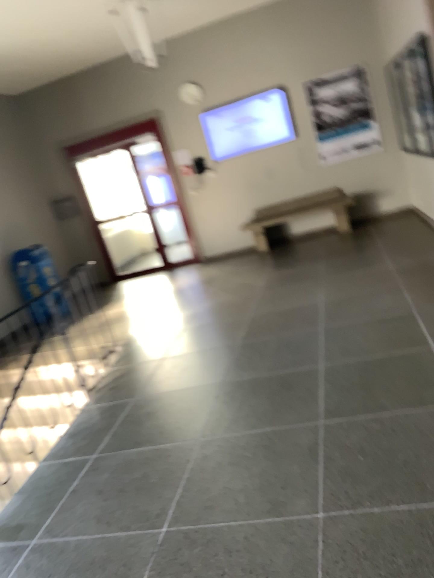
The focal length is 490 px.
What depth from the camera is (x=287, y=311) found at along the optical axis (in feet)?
14.3

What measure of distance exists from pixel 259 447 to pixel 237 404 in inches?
21.1

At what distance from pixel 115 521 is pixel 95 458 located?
666 mm

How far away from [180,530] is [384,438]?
1.01 meters

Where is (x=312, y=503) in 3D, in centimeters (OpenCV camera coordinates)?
(39, 89, 201)

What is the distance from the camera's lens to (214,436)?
2734 mm

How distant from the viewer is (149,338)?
4.77 metres

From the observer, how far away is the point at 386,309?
3.76 metres

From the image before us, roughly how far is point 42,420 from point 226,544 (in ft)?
10.4

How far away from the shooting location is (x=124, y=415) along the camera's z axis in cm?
336

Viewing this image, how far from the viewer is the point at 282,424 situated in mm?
2641

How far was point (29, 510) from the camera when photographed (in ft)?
8.50

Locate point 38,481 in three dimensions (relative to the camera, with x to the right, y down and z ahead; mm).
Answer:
(-1041, 1125, 2830)

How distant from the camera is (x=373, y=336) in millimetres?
3373

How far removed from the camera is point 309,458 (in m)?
2.29

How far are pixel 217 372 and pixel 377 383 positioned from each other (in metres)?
1.23

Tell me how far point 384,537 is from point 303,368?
152 cm

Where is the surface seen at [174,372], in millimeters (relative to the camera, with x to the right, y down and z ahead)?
(-342, 668, 3816)
